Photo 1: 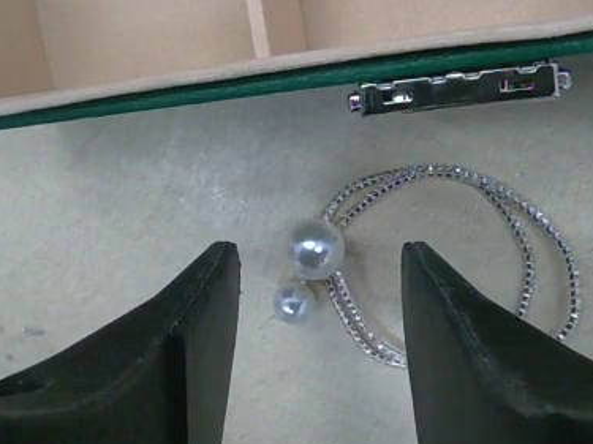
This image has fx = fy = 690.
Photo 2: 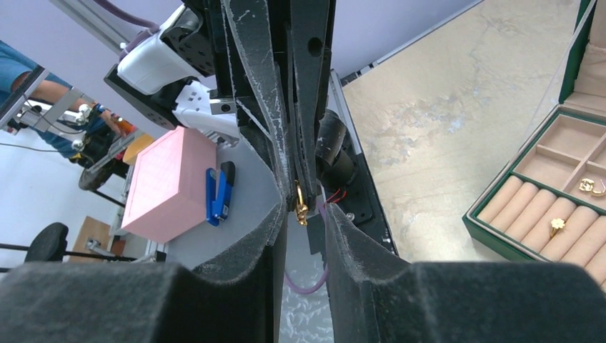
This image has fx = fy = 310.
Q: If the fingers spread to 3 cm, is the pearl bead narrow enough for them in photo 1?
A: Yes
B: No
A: A
